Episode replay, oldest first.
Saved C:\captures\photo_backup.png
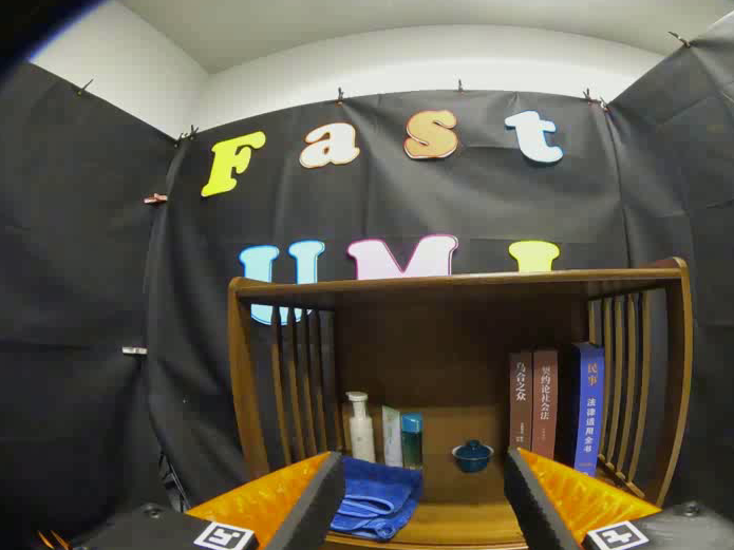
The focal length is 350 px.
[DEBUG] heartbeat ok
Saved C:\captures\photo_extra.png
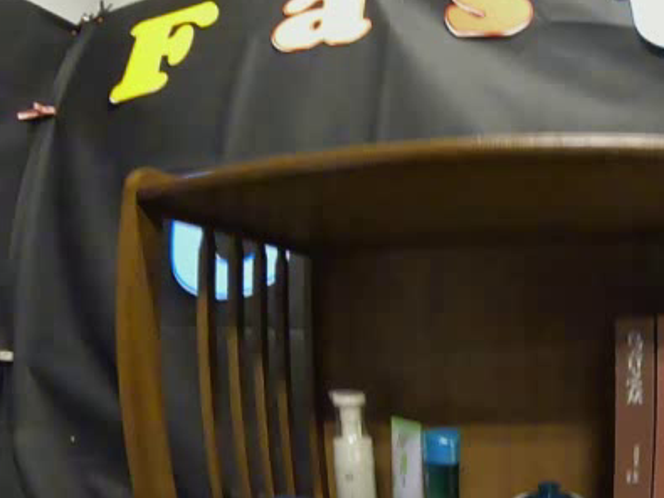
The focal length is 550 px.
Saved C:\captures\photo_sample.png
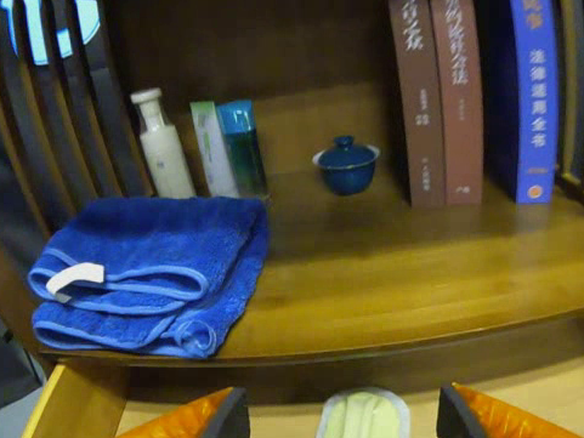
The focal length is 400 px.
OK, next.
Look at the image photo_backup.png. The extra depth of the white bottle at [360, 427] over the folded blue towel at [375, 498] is 20.9 cm.
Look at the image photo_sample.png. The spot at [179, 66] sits 49.6 cm from the camera.
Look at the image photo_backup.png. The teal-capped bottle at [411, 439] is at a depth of 55.2 cm.
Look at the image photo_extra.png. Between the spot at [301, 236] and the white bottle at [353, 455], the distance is 26.9 cm.
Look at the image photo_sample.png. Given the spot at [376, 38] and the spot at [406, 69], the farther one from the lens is the spot at [376, 38].
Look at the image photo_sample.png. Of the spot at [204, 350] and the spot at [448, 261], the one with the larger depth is the spot at [448, 261].
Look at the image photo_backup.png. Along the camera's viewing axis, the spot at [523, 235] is 102.3 cm out.
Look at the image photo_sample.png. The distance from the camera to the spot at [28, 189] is 30.4 cm.
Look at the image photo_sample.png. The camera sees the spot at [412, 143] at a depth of 36.2 cm.
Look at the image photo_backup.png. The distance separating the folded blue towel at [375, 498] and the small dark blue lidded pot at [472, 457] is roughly 22.6 cm.
